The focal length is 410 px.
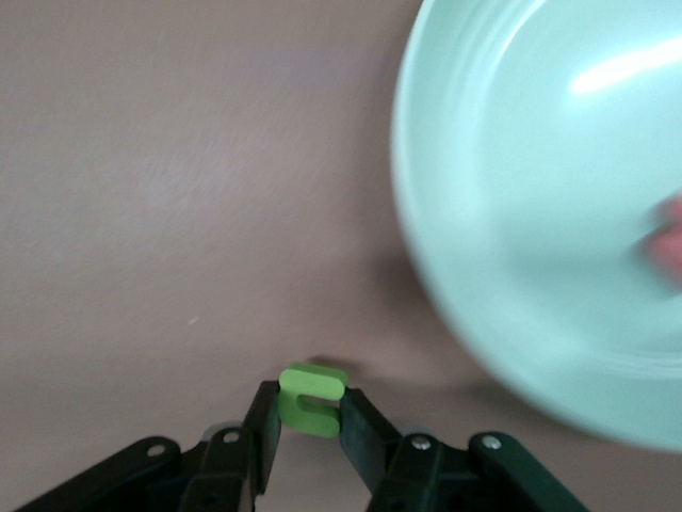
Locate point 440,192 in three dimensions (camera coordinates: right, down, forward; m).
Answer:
(0.033, -0.022, 0.139)

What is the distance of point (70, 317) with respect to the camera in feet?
0.578

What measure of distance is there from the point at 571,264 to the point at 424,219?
0.198 ft

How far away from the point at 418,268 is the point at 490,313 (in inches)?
1.26

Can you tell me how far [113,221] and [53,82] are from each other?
2.42 inches

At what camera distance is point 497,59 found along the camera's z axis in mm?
142

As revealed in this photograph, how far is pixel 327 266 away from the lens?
16.2 centimetres

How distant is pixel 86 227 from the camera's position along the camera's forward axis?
17.2cm

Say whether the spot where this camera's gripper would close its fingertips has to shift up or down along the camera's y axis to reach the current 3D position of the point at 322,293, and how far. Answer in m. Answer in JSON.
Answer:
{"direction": "up", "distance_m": 0.045}

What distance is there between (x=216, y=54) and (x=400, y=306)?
0.398ft

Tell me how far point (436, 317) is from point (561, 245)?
5.2 cm

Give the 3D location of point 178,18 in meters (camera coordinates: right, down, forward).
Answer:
(-0.065, -0.094, 0.160)

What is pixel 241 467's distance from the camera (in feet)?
0.340

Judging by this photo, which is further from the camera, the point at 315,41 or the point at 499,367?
the point at 315,41

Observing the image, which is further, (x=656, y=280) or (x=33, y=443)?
(x=33, y=443)

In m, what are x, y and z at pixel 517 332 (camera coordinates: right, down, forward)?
(0.060, 0.026, 0.142)

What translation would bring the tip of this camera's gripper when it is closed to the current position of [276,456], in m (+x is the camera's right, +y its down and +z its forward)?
(-0.017, 0.023, 0.008)

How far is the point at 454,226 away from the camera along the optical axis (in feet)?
0.462

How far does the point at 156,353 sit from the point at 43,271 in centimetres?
6.1

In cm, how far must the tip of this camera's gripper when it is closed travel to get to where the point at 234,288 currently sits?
5.8

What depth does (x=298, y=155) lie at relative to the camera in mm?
160

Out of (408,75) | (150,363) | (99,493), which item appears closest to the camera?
(99,493)

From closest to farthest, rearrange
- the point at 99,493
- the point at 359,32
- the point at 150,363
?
the point at 99,493 → the point at 359,32 → the point at 150,363

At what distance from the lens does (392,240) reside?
0.159 m

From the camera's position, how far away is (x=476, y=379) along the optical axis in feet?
0.524

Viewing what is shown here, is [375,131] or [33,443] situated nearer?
[375,131]

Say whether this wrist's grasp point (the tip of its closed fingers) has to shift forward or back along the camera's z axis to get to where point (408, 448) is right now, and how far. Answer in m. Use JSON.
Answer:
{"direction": "back", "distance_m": 0.056}
